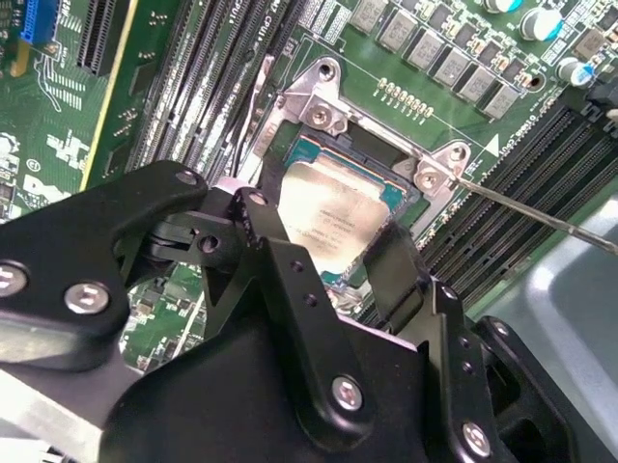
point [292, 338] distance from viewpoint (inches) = 3
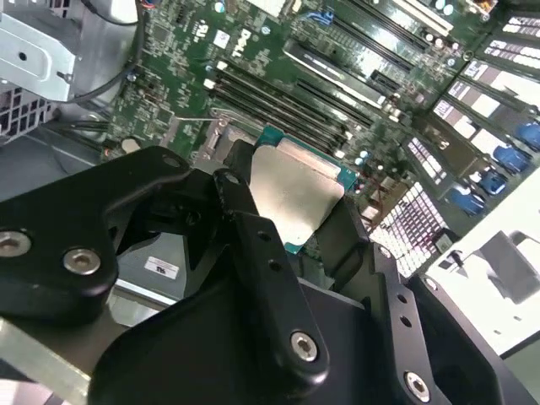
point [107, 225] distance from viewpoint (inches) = 3
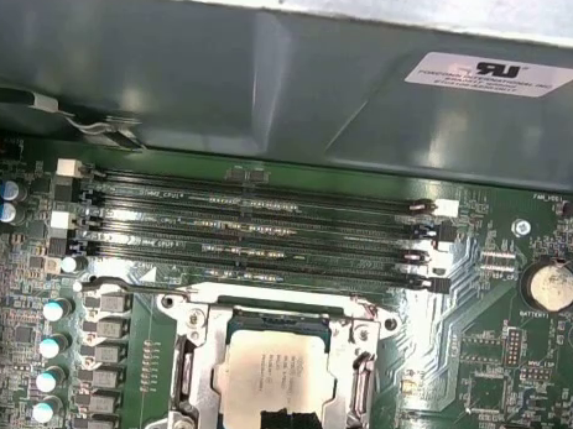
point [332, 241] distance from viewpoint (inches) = 8
